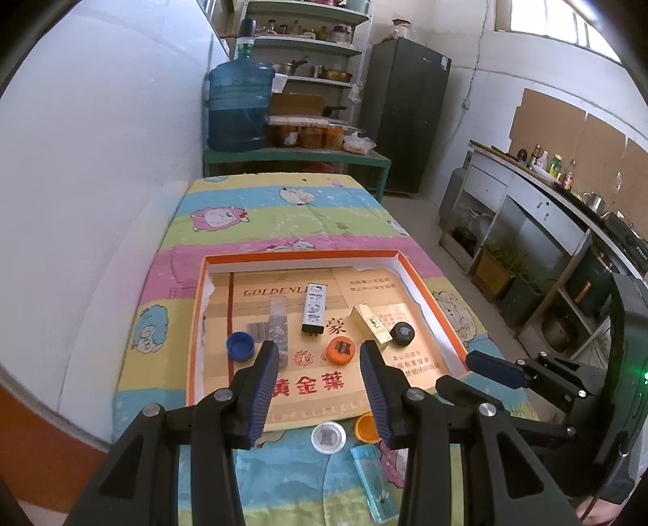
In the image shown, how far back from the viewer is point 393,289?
0.36m

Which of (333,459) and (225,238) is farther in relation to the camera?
(225,238)

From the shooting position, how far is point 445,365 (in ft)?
0.90

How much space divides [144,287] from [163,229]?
0.16 m

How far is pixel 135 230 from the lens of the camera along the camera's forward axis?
0.29 m

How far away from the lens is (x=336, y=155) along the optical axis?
946mm

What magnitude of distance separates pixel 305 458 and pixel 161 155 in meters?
0.54

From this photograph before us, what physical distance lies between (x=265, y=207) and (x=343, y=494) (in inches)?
20.23

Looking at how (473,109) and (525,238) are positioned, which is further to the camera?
(473,109)

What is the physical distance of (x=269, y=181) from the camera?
0.63 meters

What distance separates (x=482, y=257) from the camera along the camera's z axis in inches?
47.18

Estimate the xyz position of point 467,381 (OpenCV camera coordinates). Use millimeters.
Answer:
(187, 125, 259)

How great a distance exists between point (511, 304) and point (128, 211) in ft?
5.02

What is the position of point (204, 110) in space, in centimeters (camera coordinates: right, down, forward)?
(-44.3, -65.7, 70.4)

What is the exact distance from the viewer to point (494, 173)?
101.6 centimetres

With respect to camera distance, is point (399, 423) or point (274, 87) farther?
point (274, 87)

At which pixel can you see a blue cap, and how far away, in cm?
(240, 345), 24.8 cm

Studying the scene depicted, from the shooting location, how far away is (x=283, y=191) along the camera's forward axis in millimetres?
586
